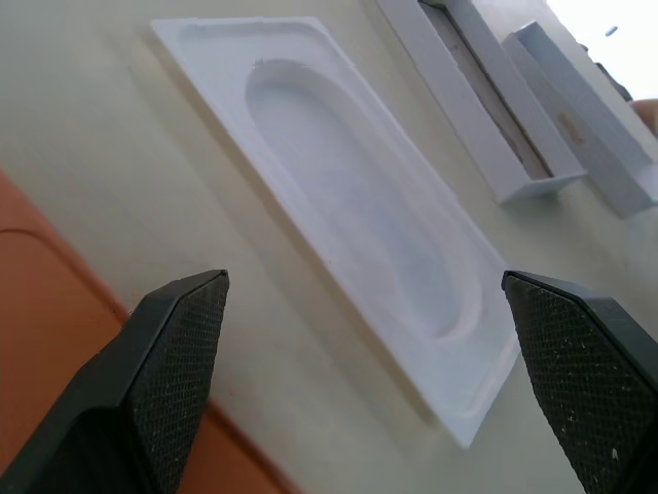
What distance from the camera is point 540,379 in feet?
0.278

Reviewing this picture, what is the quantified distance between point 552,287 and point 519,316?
0.016 m

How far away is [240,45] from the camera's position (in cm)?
16.8

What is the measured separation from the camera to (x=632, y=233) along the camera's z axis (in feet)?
1.300

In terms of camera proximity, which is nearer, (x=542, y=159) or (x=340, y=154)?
(x=340, y=154)

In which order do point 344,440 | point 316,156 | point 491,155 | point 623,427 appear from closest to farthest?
point 623,427
point 344,440
point 316,156
point 491,155

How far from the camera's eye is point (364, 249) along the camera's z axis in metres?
0.163

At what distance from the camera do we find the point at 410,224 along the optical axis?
0.627ft

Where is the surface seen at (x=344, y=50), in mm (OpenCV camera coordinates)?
(9, -118, 239)

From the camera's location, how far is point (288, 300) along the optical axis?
0.137 meters

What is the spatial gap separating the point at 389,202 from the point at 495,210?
4.11 inches

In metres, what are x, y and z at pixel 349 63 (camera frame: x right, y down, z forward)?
(0.010, -0.096, 0.208)

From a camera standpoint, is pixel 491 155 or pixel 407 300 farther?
pixel 491 155

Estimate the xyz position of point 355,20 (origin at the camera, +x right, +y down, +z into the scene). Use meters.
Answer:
(0.018, -0.155, 0.270)

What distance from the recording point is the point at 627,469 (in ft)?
0.197

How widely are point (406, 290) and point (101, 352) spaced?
0.125 m

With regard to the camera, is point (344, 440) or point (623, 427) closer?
point (623, 427)

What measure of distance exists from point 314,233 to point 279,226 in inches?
0.59

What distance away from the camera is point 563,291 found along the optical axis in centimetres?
7.8

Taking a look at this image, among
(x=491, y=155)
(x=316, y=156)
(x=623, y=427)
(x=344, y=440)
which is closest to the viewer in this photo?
(x=623, y=427)

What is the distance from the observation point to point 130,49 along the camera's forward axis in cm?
14.7

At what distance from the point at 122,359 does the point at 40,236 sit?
1.79 inches

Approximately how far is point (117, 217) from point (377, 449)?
4.26 inches
